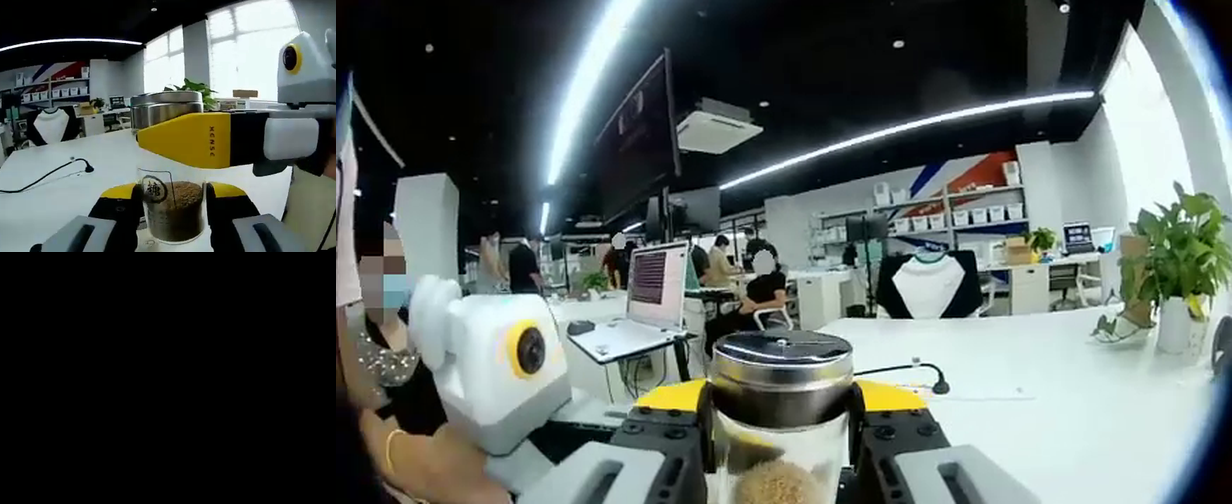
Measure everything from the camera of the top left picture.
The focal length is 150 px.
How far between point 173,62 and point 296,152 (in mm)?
3554

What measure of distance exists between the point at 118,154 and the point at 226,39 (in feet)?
8.279

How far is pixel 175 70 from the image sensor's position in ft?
10.666

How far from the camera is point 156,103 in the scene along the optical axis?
86 mm

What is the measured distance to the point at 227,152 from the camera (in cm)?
6.2

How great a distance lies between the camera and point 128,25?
2.953 metres

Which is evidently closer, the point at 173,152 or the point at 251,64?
the point at 173,152

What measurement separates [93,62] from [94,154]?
4.920 meters

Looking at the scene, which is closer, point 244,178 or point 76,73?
point 244,178

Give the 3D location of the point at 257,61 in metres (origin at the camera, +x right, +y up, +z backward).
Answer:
(1.370, 0.991, -1.815)

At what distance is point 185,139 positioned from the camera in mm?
67

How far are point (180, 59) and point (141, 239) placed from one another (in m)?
3.336

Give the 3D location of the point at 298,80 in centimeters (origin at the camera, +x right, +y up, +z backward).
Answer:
(10.6, 3.6, -8.1)

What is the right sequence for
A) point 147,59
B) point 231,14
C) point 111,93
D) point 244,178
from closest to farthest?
point 244,178
point 231,14
point 147,59
point 111,93

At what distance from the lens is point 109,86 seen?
4837mm

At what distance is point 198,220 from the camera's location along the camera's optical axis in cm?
9.8

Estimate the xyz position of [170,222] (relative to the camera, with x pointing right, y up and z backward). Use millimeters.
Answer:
(1, -71, -93)

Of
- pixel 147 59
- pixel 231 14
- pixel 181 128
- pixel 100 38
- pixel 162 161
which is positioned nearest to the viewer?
pixel 181 128

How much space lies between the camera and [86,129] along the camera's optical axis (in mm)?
2509

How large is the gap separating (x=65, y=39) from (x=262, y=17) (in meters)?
4.006

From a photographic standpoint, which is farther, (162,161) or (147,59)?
(147,59)

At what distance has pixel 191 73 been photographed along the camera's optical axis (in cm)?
284.3

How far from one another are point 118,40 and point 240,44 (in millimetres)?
2911
